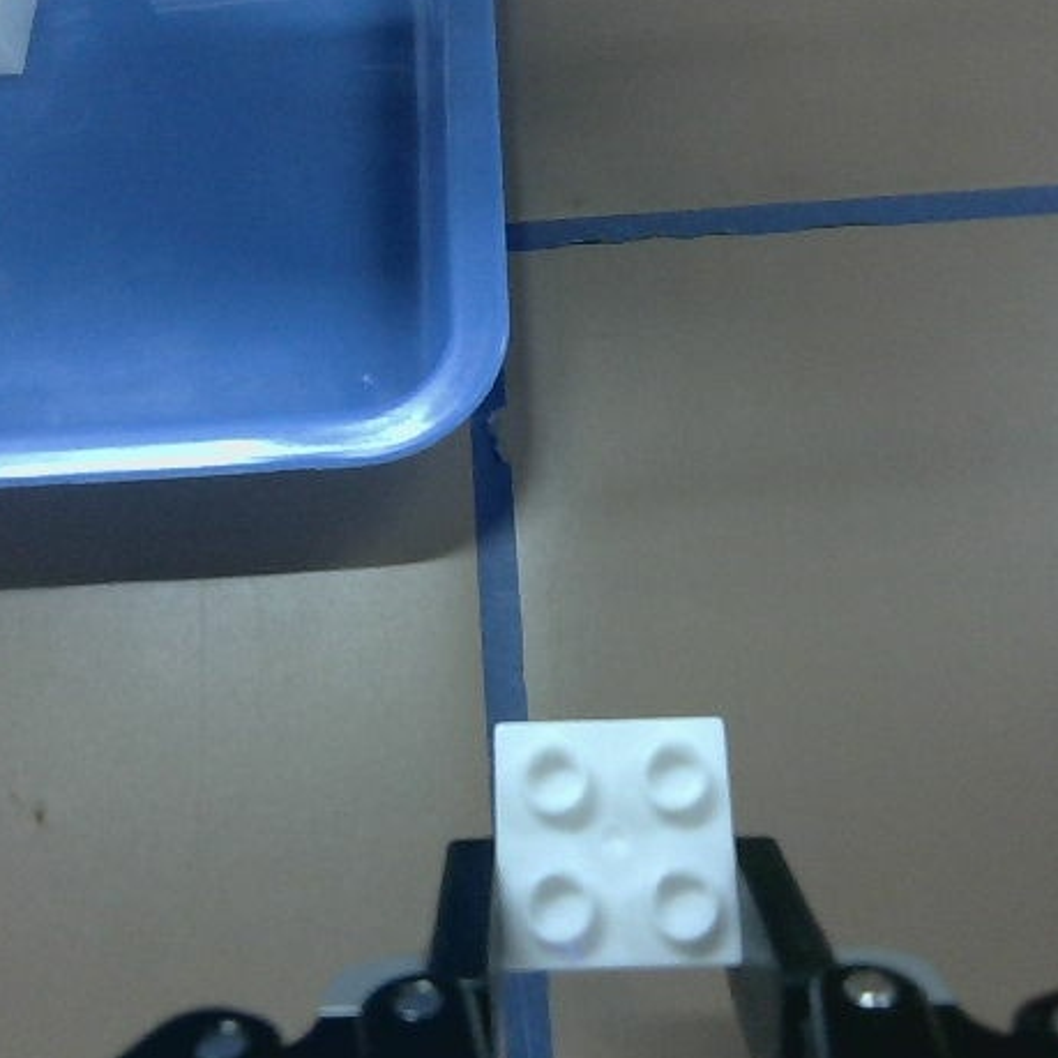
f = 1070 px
What horizontal direction, left or right, takes the white block at 616,865 to the blue tray at 197,245 in this picture?
=> left
Is the width of the white block at 616,865 too great for fingers that open to 2 cm?
=> yes
Considering only the image's vertical axis, to reach the blue tray at 197,245, which way does the white block at 616,865 need to move?
=> up
which direction in depth does the white block at 616,865 travel to get to the blue tray at 197,245: farther from the camera or closer to it?
=> farther
